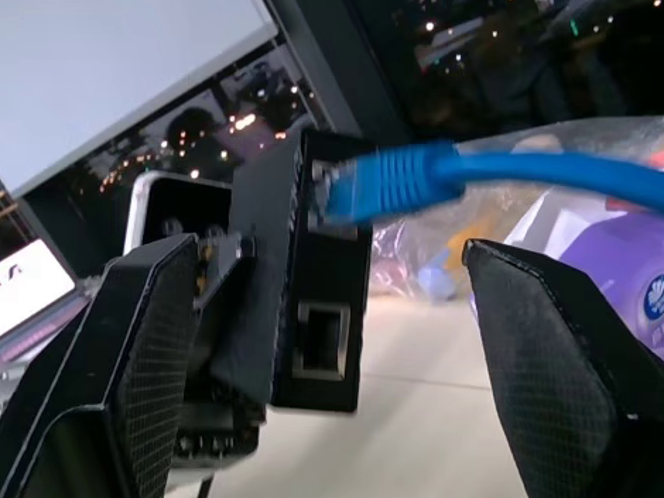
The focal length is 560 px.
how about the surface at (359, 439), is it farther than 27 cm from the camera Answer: Yes
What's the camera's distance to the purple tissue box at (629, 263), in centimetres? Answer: 33.0 cm or so.
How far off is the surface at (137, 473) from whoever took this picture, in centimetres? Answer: It's 6.6 cm away.
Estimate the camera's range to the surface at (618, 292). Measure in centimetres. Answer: Depth: 31.9 cm.
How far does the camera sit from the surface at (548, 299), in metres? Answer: Estimated at 0.077 m.
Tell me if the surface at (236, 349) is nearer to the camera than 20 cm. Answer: Yes
